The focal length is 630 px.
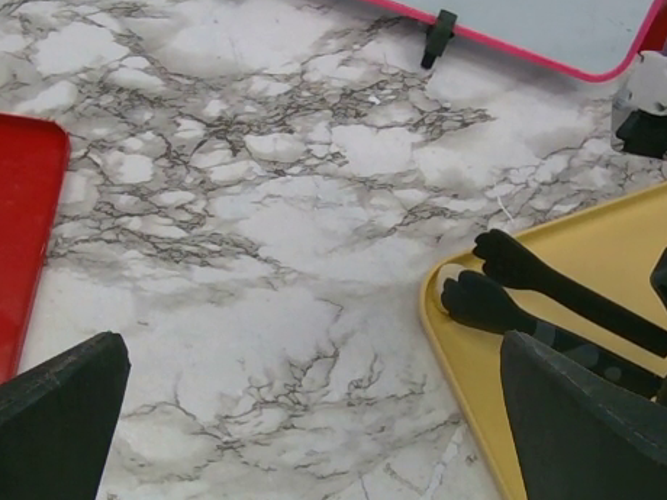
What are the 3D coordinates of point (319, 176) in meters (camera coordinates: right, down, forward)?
(-0.009, -0.048, 0.415)

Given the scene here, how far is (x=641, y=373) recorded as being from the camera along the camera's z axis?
1.073 ft

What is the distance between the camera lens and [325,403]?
356 mm

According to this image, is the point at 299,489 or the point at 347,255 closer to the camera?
the point at 299,489

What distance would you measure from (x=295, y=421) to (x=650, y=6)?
370 millimetres

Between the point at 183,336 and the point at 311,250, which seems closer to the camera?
the point at 183,336

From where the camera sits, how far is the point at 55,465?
0.360 ft

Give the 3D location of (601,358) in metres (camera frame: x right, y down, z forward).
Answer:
(0.144, 0.058, 0.332)

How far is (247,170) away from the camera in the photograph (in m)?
0.407

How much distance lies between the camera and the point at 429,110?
455 mm

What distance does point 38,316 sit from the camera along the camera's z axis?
1.133 feet

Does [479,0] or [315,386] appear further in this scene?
[479,0]

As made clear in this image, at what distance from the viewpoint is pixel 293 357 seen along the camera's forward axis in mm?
364

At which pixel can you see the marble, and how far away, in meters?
[273, 174], 0.409 meters

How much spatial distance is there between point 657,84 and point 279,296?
0.230m

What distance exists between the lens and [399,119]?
446 mm

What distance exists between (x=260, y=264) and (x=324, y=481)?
0.132m

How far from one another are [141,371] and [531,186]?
28.9cm
